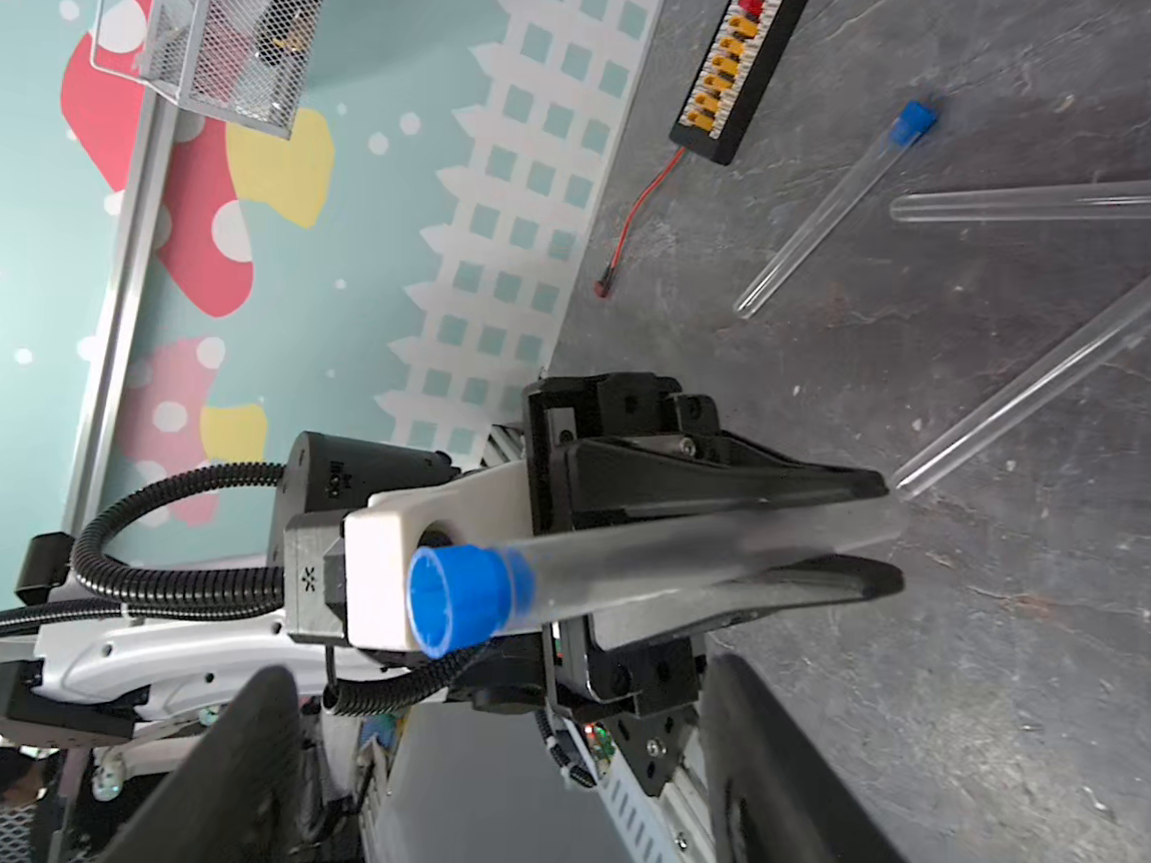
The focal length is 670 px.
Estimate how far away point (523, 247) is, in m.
0.763
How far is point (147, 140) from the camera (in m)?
0.595
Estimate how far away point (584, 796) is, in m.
0.533
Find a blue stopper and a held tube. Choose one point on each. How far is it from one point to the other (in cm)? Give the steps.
Blue stopper: at (455, 598), depth ≈ 11.6 cm
Held tube: at (689, 556), depth ≈ 15.2 cm
Difference in the image plane ≈ 5.1 cm
Depth difference = 15.2 - 11.6 = 3.6 cm
Total distance = √(difference in the image plane² + depth difference²) = √(5.1² + 3.6²) = 6.2 cm
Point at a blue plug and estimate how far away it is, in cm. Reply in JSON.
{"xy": [912, 122], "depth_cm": 37.8}
